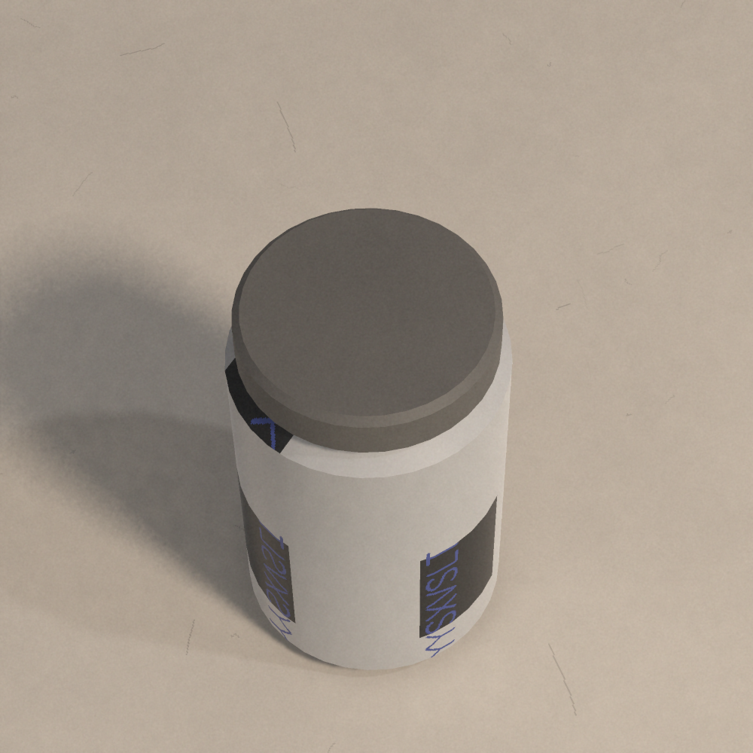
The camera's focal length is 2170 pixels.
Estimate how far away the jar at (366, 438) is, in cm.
56.8
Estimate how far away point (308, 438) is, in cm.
52.9
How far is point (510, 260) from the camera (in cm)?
70.7
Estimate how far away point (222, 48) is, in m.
0.762
